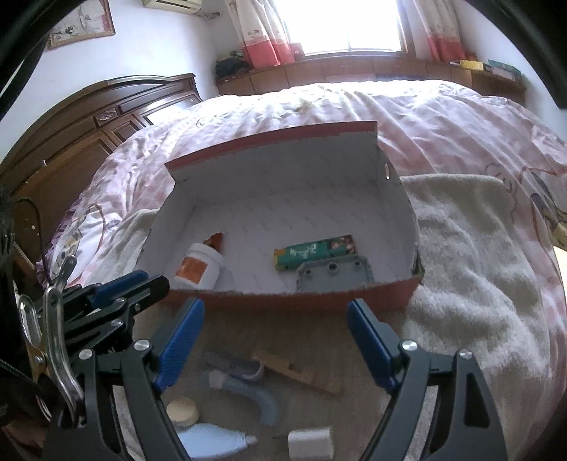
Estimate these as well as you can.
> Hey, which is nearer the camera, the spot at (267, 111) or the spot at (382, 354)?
Should be the spot at (382, 354).
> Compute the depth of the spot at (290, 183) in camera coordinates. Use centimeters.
It's 27.2 centimetres away.
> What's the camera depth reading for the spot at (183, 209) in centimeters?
Roughly 30.3 centimetres from the viewpoint.
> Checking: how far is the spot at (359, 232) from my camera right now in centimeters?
Maybe 21.3 centimetres.
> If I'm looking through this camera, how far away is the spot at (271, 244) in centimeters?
It's 23.6 centimetres away.
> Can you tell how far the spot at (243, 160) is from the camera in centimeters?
The depth is 25.2 centimetres.
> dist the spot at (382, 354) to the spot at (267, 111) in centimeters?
Somewhere around 54.9 centimetres.
